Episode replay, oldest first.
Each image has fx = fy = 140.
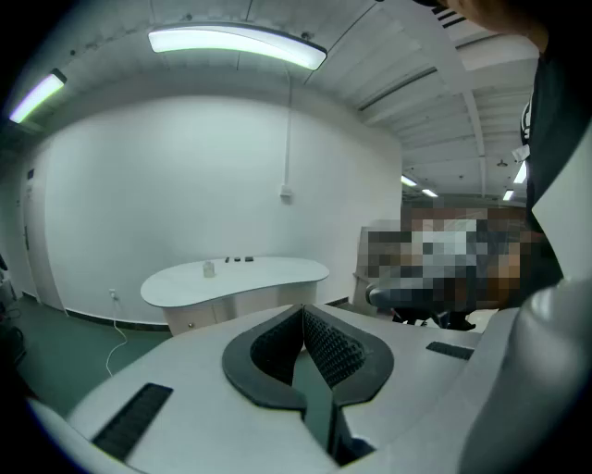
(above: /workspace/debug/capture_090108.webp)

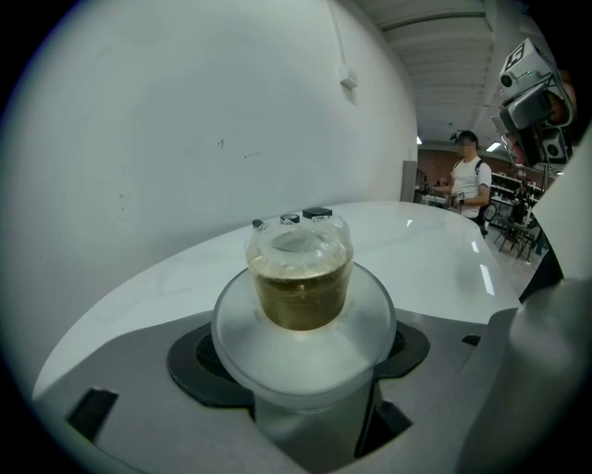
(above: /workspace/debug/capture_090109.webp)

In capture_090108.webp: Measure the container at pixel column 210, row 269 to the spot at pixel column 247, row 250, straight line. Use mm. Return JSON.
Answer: {"result_mm": 440}
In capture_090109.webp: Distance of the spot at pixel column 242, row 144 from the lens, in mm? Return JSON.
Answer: {"result_mm": 296}
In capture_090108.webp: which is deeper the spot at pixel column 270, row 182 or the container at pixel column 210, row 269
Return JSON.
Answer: {"result": "spot at pixel column 270, row 182"}
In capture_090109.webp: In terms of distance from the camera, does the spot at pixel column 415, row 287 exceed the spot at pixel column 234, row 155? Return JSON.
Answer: {"result": false}
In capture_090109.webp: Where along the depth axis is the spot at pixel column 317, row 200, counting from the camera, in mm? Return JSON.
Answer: {"result_mm": 503}
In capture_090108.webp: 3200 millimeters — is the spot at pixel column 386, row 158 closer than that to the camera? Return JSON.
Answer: {"result": true}
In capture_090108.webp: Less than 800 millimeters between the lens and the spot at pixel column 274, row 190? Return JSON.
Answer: {"result": false}
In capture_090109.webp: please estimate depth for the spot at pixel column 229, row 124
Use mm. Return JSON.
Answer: {"result_mm": 259}
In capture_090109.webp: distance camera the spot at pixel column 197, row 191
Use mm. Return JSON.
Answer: {"result_mm": 268}
